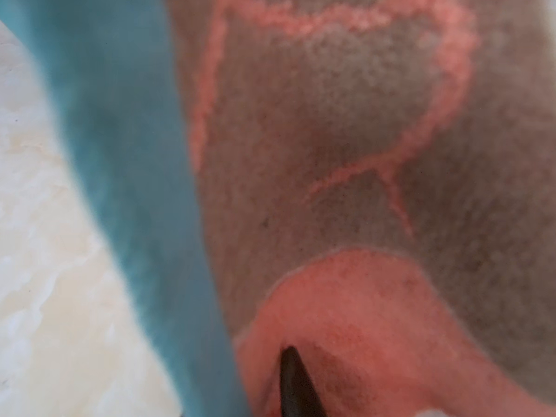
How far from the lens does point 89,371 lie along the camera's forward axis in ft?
0.46

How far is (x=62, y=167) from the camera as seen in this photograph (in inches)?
8.22

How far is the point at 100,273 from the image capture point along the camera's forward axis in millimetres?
165

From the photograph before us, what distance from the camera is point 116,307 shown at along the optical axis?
0.507 feet

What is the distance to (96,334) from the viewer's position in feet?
0.48

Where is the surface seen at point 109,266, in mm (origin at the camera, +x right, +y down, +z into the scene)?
(-92, 29, 165)

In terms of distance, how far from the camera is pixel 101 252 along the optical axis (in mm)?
172

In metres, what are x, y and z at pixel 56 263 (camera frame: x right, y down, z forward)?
(-0.125, 0.029, 0.168)

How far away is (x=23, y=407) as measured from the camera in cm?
13.1

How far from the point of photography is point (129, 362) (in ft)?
0.46

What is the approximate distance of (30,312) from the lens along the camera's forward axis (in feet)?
0.50

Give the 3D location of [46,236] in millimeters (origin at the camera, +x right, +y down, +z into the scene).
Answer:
(-140, 16, 178)
